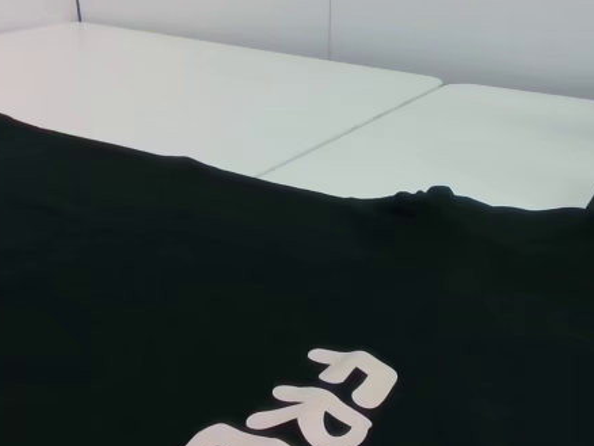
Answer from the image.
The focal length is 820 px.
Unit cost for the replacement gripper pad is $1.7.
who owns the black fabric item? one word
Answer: Unknown
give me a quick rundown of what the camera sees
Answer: A large black piece of fabric, likely a garment, fills the lower part of the view, with pale printed letters near the bottom edge. Behind it are two white surfaces meeting at a seam, with a light-coloured wall or panel at the back.
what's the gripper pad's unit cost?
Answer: $1.7 per pad
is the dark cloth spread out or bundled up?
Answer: It's spread out, with a few small bumps along its far edge.
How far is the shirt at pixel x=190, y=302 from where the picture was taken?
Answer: 44.3 centimeters
